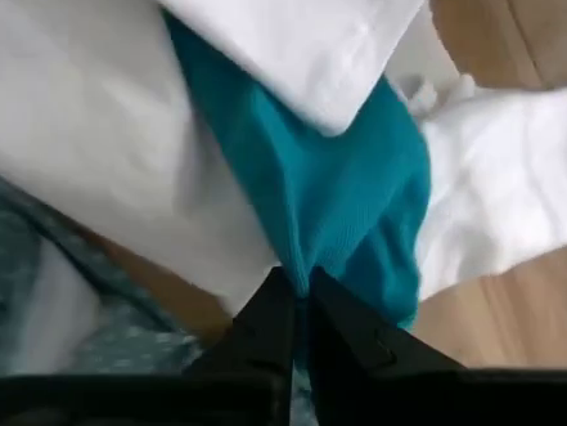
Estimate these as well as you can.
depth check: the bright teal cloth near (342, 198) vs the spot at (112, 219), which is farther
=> the spot at (112, 219)
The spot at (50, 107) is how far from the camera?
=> 13.4 centimetres
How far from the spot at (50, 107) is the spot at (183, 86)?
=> 4.5 centimetres
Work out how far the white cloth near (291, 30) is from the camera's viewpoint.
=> 12.3 centimetres
